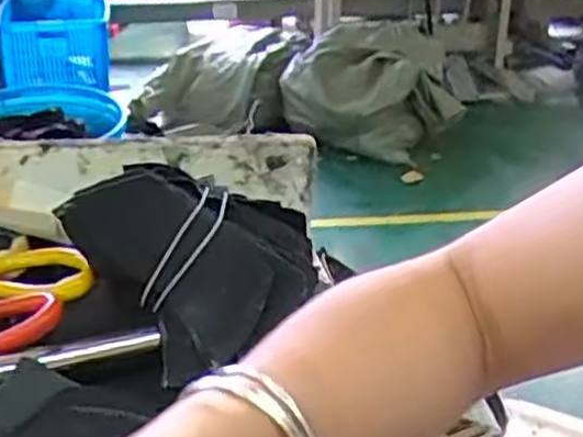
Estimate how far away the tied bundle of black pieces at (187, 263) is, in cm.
49.9
